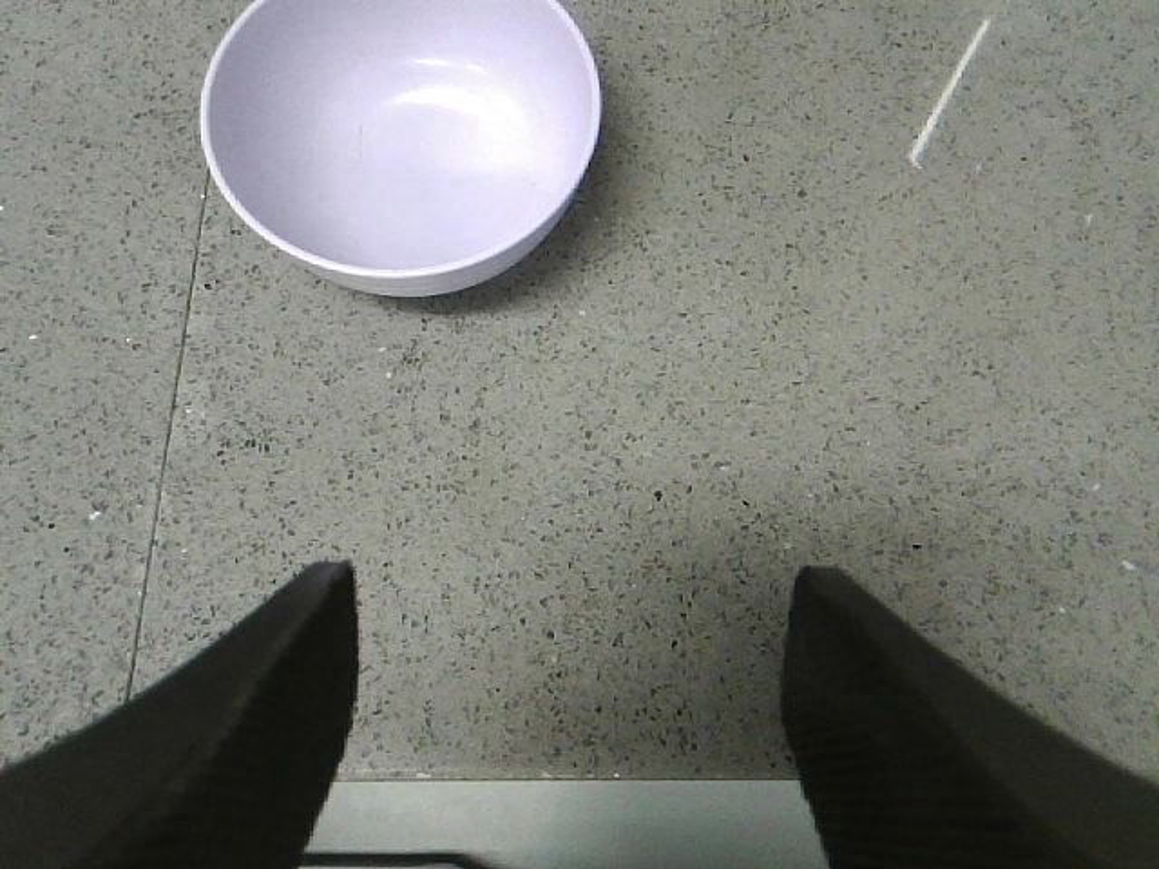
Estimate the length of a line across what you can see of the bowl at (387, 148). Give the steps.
True size ≈ 12.6 cm
Endpoints: (205, 148), (593, 148)
Size in pixels = 593 - 205 = 388 px
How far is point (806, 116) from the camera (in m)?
0.372
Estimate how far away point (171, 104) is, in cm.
36.7
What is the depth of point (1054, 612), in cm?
30.7
